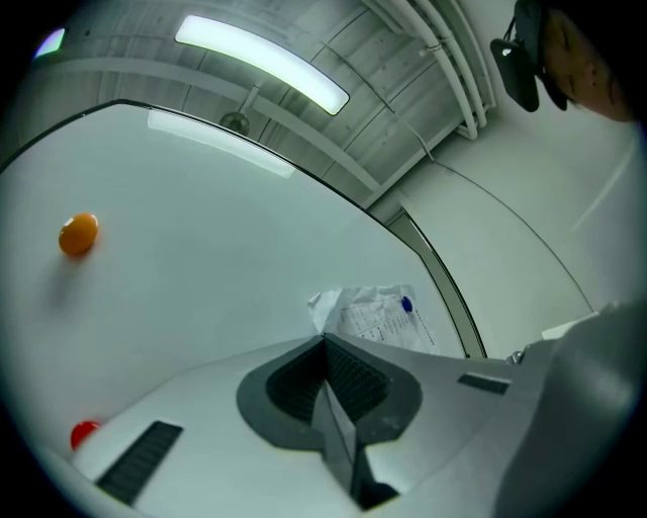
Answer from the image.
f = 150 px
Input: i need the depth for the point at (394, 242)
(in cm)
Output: Depth: 48.3 cm.
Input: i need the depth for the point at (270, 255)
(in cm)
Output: Depth: 12.9 cm.
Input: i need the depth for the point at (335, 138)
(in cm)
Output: Depth: 120.5 cm.
